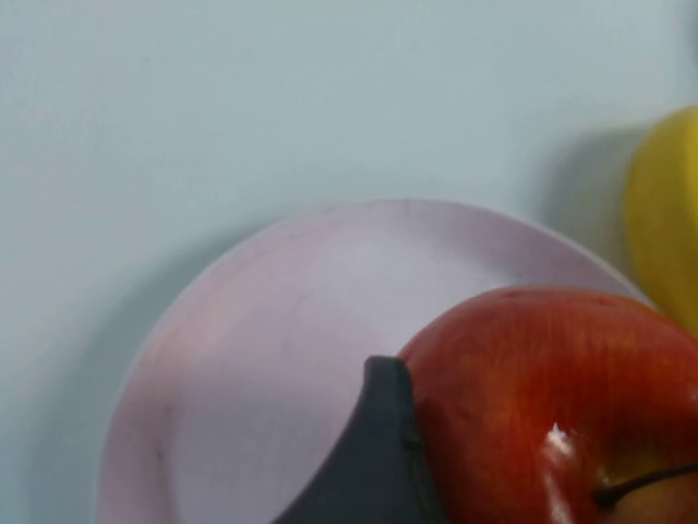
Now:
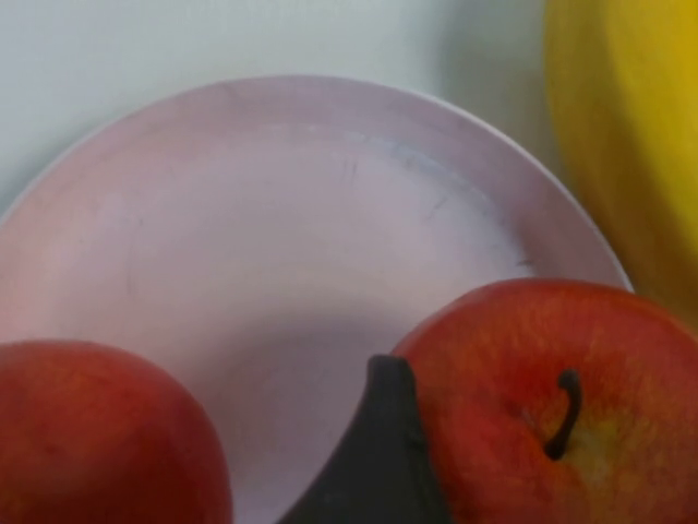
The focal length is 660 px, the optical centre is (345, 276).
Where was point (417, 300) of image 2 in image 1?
hidden
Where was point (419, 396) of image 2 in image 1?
on the gripper
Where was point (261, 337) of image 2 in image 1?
hidden
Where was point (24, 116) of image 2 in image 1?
[206, 233]
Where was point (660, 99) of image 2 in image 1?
out of view
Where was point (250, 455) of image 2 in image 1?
out of view
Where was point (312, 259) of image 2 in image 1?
hidden
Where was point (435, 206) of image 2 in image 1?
hidden
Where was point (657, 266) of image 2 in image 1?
out of view
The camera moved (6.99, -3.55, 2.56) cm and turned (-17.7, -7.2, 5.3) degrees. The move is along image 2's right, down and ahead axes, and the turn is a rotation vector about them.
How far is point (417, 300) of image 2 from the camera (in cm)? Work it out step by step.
Same point in image 1: hidden, so can't triangulate
Depth ≈ 18.8 cm
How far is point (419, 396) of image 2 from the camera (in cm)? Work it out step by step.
Same point in image 1: it moves with the camera, so can't triangulate
Depth ≈ 9.5 cm
